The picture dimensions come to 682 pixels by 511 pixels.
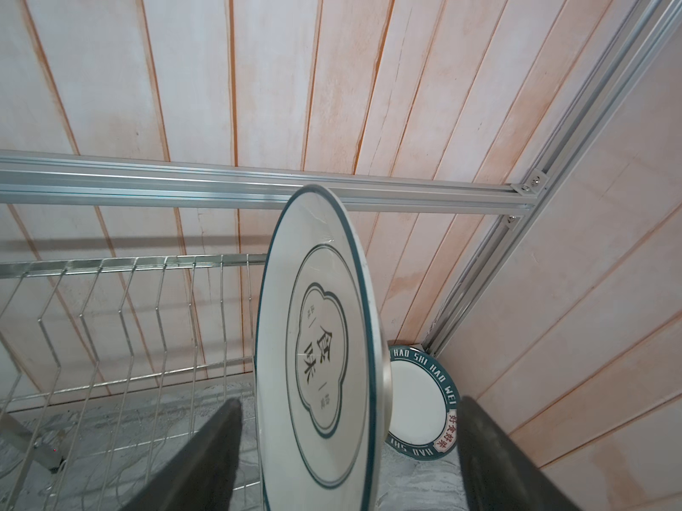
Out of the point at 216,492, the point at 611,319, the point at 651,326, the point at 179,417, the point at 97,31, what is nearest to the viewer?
the point at 216,492

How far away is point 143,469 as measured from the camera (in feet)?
1.388

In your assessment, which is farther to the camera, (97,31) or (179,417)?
(179,417)

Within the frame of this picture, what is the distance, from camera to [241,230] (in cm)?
38.1

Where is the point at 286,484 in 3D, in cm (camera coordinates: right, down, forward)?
(-3.5, 13.9, 18.9)

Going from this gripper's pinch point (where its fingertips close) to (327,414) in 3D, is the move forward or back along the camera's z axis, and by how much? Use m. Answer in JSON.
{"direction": "forward", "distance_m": 0.061}

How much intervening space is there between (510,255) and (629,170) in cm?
19.5

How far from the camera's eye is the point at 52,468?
40.9cm

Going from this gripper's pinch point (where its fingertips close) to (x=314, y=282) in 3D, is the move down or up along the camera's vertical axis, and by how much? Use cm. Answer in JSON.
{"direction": "up", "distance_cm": 3.5}

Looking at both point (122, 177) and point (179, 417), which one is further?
point (179, 417)

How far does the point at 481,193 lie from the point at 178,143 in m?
0.392

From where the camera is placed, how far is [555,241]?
43.7 cm

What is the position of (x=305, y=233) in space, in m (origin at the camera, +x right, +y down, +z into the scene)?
(-0.022, -0.013, 0.177)

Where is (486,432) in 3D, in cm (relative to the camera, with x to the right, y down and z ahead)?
(4.1, 4.6, 7.9)

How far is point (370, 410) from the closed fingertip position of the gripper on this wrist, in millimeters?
12

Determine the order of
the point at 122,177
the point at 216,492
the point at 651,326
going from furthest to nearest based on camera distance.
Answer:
the point at 651,326 → the point at 122,177 → the point at 216,492

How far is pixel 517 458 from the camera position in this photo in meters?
0.068

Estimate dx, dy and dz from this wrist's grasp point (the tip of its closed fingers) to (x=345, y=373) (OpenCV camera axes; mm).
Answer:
(-2, 5, 47)

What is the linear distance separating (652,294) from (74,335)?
2.498 feet

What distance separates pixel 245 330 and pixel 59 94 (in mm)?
356

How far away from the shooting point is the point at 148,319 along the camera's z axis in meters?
0.433

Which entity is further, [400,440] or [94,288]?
[400,440]

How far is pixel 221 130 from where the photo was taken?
0.305 m

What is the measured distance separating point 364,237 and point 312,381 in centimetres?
29.4

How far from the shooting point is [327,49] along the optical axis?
0.280 meters

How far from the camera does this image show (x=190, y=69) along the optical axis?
0.875ft

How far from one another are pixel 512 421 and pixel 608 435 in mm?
152
